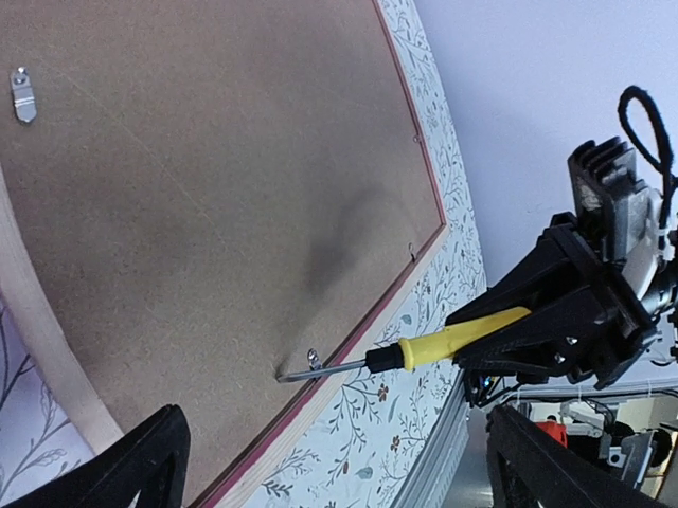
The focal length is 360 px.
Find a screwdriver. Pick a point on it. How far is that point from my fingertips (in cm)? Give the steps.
Where the fingertips would meet: pixel (336, 431), depth ~ 9.4 cm
Screwdriver: pixel (410, 354), depth ~ 17.9 cm
Ahead = object depth - fingertip depth = 17.9 - 9.4 = 8.5 cm
Right of the fingertips ~ 3.8 cm
Down from the fingertips ~ 0.3 cm
Distance = sqrt(ahead**2 + right**2 + down**2) = sqrt(8.5**2 + 3.8**2 + 0.3**2) = 9.3 cm
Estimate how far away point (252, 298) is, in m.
0.177
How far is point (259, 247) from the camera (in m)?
0.185
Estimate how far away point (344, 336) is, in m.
0.240
